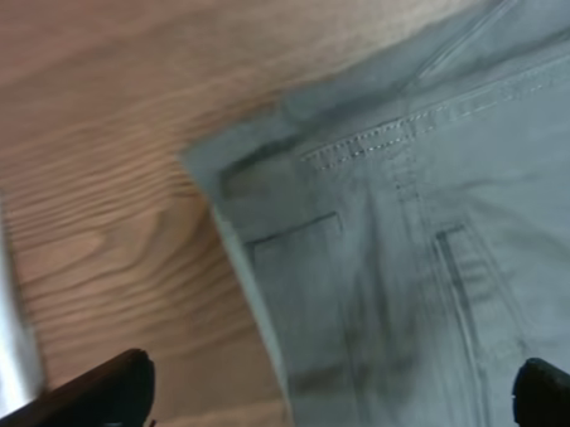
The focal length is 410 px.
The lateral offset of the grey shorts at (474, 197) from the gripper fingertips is 7 cm right.
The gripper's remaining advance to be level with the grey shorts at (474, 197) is 13 cm.
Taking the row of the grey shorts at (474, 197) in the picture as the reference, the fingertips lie below it.
